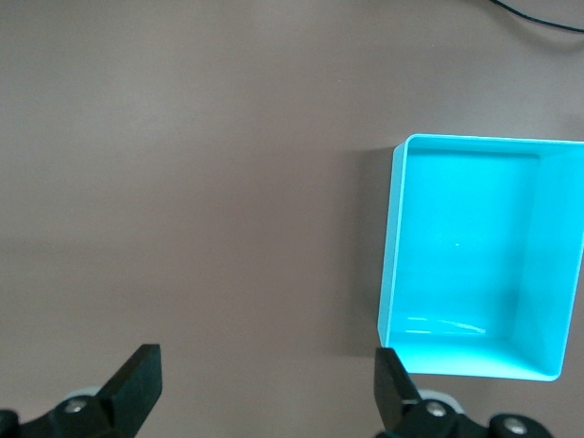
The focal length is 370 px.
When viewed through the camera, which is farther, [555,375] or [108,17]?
[108,17]

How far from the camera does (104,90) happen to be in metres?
0.55

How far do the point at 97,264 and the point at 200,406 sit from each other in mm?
298

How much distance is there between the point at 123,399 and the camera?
117 millimetres

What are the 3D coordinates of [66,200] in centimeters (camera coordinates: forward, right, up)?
(58.0, -35.8, 2.9)

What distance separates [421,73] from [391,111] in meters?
0.07

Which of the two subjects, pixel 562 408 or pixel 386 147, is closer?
pixel 386 147

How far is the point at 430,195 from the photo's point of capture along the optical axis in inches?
21.89

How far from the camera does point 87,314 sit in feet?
2.00

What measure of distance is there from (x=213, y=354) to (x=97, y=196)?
0.32 meters

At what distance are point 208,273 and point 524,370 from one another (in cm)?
48.8

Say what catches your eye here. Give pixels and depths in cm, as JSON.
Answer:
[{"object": "cyan bin", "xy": [393, 265], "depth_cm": 48.1}]

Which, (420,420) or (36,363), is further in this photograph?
(36,363)

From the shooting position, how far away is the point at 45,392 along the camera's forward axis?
0.64m

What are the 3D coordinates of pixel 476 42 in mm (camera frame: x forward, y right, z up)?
(520, 266, 254)

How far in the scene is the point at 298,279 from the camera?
1.922ft

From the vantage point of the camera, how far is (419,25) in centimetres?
51.9

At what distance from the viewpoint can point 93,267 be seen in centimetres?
59.6
